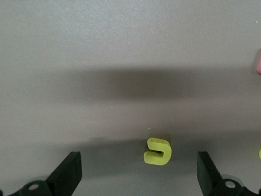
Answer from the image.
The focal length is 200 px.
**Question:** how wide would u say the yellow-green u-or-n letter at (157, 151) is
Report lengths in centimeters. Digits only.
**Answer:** 2.3

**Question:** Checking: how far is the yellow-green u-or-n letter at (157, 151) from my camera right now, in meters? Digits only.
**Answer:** 0.191

